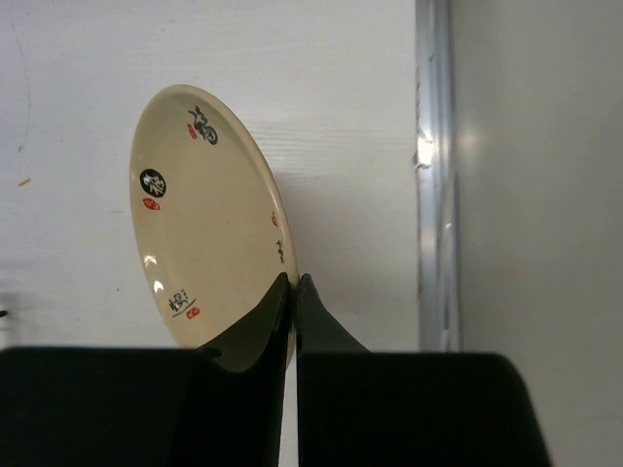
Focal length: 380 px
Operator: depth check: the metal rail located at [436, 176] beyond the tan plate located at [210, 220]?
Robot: yes
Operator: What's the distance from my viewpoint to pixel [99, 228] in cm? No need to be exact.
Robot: 32
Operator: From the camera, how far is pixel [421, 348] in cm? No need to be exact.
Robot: 31
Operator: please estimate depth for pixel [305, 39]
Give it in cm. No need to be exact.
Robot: 30
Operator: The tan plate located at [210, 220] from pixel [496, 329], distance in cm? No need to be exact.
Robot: 21
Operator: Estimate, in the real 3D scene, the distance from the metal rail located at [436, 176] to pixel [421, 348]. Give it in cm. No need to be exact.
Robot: 14
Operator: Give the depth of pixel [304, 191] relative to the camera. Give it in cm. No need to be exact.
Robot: 31
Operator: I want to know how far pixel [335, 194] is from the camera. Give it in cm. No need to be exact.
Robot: 31
